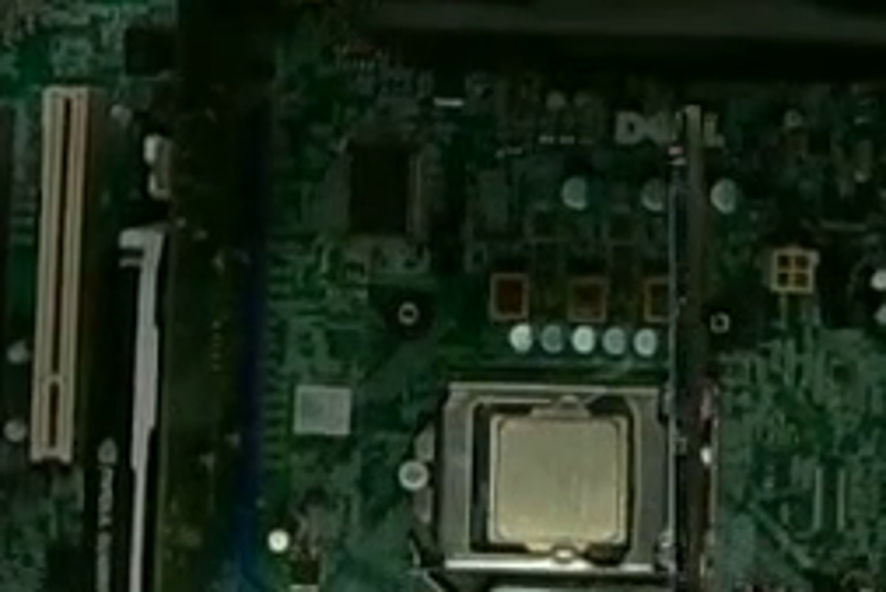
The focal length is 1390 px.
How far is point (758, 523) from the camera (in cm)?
33.8
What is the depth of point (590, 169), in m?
0.337
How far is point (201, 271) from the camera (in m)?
0.277
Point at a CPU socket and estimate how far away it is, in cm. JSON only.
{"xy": [548, 471], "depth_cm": 32.9}
